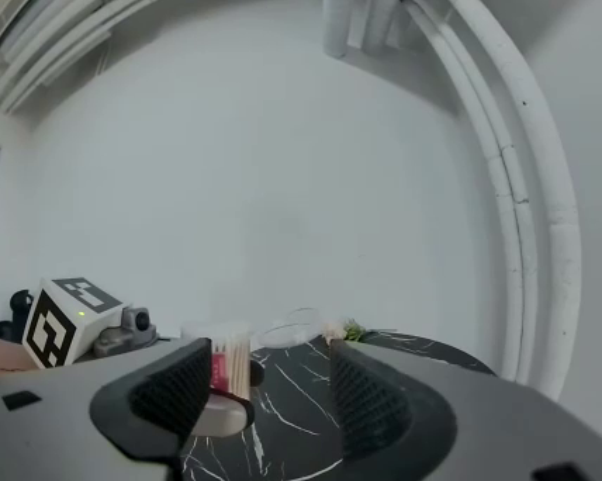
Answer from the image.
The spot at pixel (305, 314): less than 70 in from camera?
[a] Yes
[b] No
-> [a] Yes
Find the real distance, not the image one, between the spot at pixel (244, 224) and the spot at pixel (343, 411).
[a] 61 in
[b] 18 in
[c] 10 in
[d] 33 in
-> [d] 33 in
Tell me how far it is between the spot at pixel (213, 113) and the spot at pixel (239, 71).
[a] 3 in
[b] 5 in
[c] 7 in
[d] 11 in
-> [d] 11 in
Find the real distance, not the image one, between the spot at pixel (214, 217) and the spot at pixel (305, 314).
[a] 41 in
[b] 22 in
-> [b] 22 in
